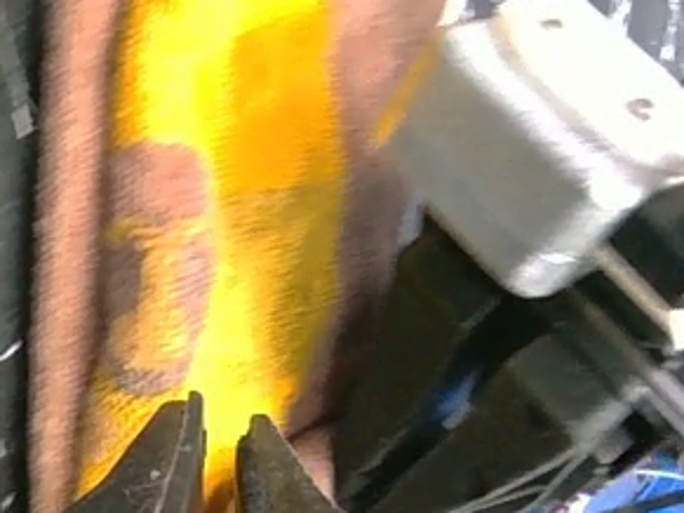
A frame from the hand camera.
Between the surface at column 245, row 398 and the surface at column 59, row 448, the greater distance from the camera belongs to the surface at column 245, row 398.
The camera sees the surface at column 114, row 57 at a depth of 172 millimetres.
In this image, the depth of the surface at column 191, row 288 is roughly 188 millimetres.
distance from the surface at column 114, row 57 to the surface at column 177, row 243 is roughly 34 millimetres
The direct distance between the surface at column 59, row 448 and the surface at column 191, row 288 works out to 38 millimetres.
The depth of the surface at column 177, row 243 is 181 millimetres.
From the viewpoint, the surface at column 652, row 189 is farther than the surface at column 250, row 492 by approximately 52 millimetres.
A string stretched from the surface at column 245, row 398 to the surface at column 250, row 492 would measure 114 millimetres.
